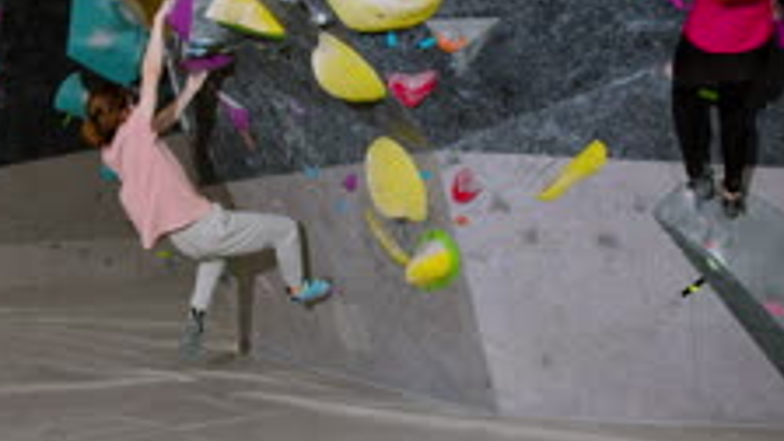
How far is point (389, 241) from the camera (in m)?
3.801
